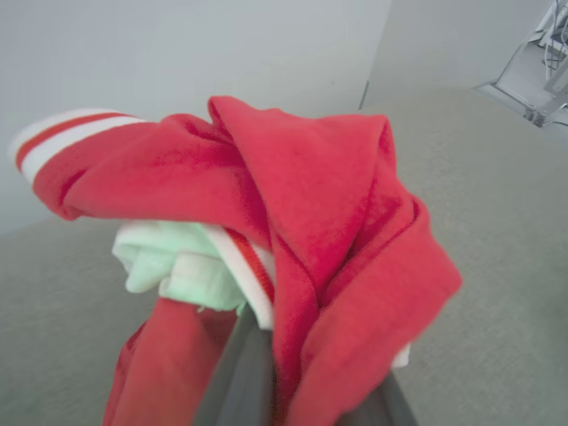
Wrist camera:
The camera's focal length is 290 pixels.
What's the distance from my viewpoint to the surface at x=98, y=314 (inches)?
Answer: It's roughly 8.4 inches from the lens.
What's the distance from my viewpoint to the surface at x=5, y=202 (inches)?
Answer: It's roughly 13.6 inches from the lens.
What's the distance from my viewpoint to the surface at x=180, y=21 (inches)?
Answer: It's roughly 11.9 inches from the lens.
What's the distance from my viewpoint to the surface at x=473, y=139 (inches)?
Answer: It's roughly 14.3 inches from the lens.
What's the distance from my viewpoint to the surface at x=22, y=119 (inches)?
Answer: It's roughly 11.6 inches from the lens.
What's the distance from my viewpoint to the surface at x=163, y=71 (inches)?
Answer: It's roughly 13.0 inches from the lens.
